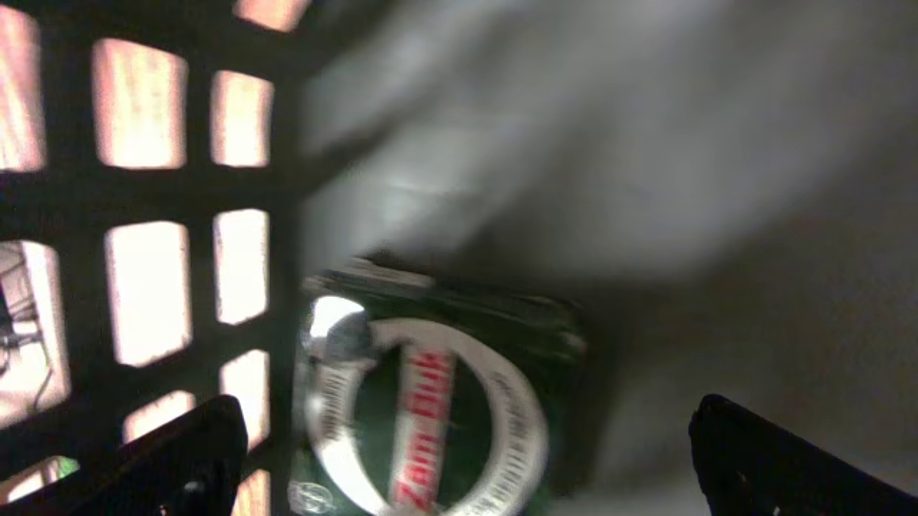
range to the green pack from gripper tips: 21 millimeters.
